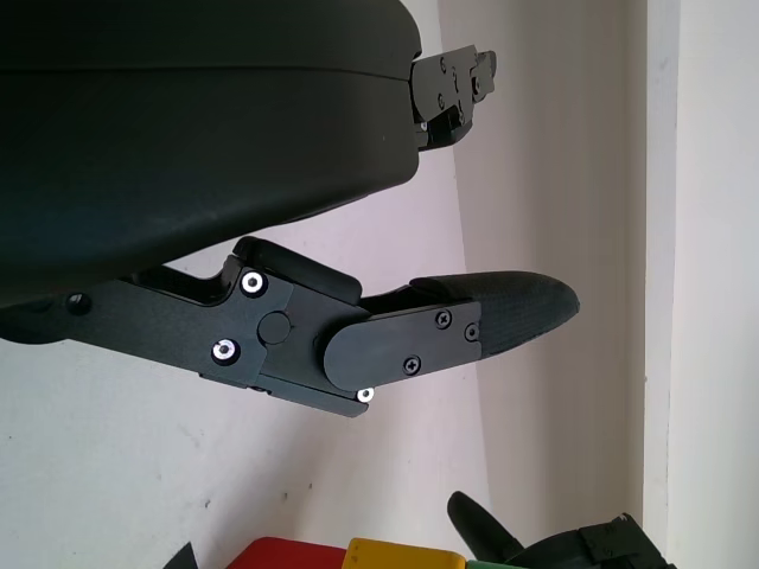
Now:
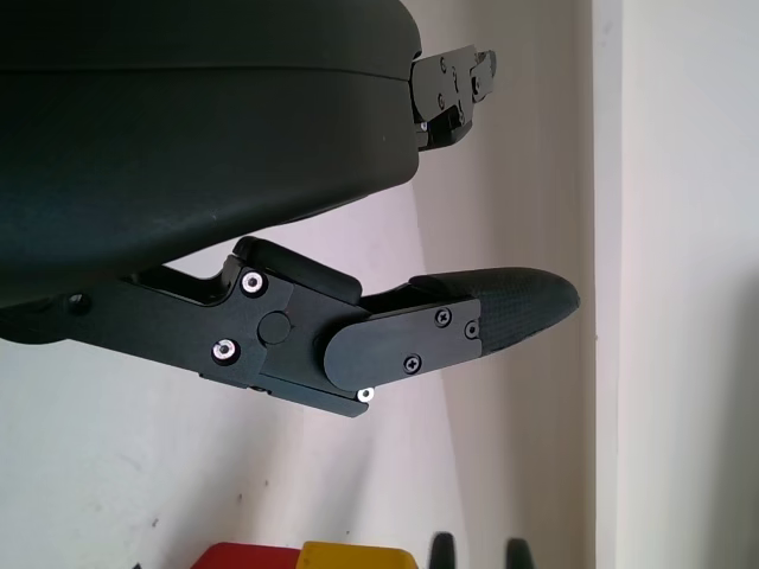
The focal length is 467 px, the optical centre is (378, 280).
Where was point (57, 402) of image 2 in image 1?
[135, 365]
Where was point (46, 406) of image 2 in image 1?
[126, 367]
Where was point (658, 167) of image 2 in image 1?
[712, 203]
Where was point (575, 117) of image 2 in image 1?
[627, 151]
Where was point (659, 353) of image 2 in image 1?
[713, 398]
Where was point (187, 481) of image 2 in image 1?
[240, 468]
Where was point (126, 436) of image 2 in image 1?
[190, 411]
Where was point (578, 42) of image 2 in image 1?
[631, 77]
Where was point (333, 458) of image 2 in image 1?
[374, 473]
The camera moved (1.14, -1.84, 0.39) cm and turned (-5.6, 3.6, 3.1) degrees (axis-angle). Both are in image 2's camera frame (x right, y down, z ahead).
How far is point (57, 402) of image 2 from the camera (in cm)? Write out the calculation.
Match in image 1: (135, 365)
Lens distortion: small
Without the rotation = (135, 365) rotated by (5.6, -3.6, -3.1) degrees = (104, 335)
Disparity in y = 335 - 402 = -67 px
Pixels from centre = 335 - 280 = 55 px
Depth = (focal length · move down - pixels from centre · move ahead) / disparity = (467 · (-1.84) - 55 · 0.39) / (-67) = (-859.28 - 21.45) / (-67) = -880.73 / (-67) = 13.1 cm
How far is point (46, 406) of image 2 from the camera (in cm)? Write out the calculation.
Match in image 1: (126, 367)
Lens distortion: small
Without the rotation = (126, 367) rotated by (5.6, -3.6, -3.1) degrees = (95, 337)
Disparity in y = 337 - 406 = -69 px
Pixels from centre = 337 - 280 = 57 px
Depth = (focal length · move down - pixels from centre · move ahead) / disparity = (467 · (-1.84) - 57 · 0.39) / (-69) = (-859.28 - 22.23) / (-69) = -881.51 / (-69) = 12.8 cm
